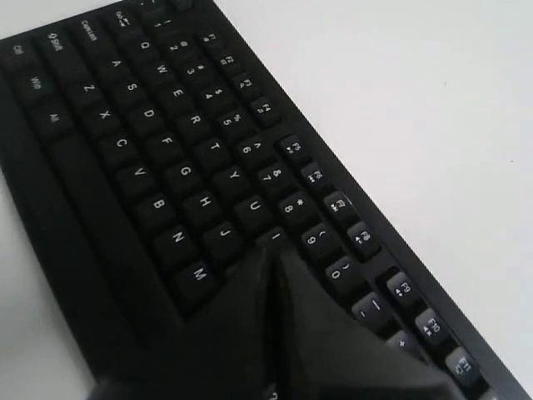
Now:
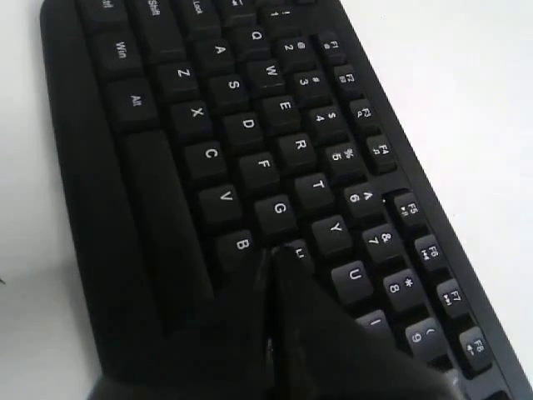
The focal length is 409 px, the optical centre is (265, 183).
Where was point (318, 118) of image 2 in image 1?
[207, 96]
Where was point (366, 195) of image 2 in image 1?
[255, 145]
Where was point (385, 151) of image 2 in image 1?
[267, 108]
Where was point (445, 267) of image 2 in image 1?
[330, 184]
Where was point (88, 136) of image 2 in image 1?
[22, 152]
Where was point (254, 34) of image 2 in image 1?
[143, 44]
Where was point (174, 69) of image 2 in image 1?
[81, 87]
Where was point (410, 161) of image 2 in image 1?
[291, 112]
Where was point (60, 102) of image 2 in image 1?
out of view
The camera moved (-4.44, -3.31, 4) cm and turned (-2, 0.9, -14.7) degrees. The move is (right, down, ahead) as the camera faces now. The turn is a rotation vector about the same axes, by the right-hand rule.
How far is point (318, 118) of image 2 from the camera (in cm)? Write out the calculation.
In image 1: (207, 96)
Lens distortion: small
With the camera's turn undone = (207, 96) rotated by (2, -0.9, 14.7) degrees = (226, 68)
Shift in x = 226 − 318 = -92 px
Pixels from centre = 226 − 265 = -39 px
Depth = (focal length × move right − pixels from centre × move ahead) ÷ shift = (409 × (-4.44) − (-39) × 4) ÷ (-92) = (-1815.96 − (-156)) ÷ (-92) = -1659.96 ÷ (-92) = 18.0 cm
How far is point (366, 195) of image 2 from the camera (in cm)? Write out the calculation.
In image 1: (255, 145)
Lens distortion: small
With the camera's turn undone = (255, 145) rotated by (2, -0.9, 14.7) degrees = (260, 129)
Shift in x = 260 − 366 = -106 px
Pixels from centre = 260 − 265 = -5 px
Depth = (focal length × move right − pixels from centre × move ahead) ÷ shift = (409 × (-4.44) − (-5) × 4) ÷ (-106) = (-1815.96 − (-20)) ÷ (-106) = -1795.96 ÷ (-106) = 16.9 cm
